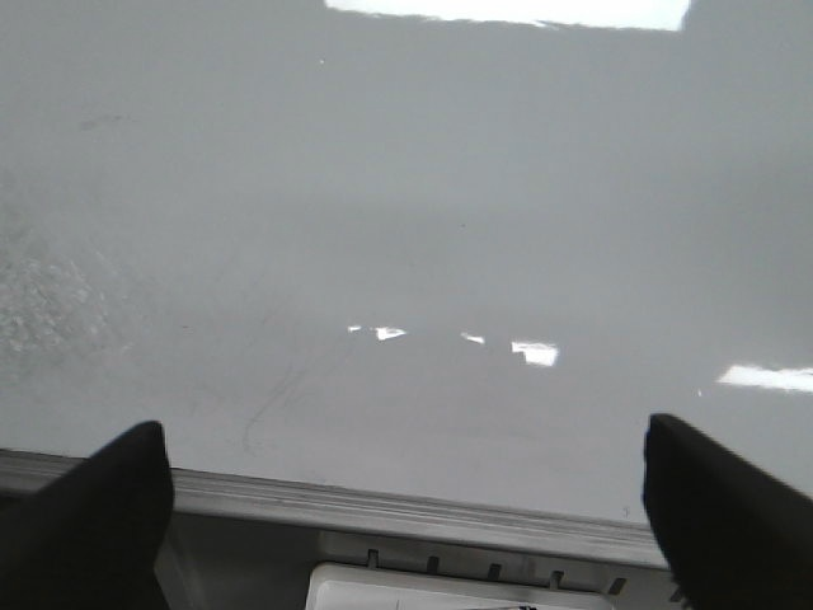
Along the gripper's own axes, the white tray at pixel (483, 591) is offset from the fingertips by 5.0 centimetres to the right, 26.3 centimetres down and 22.2 centimetres forward.
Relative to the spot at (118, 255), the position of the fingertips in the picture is lower.
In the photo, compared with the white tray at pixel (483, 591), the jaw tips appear higher.
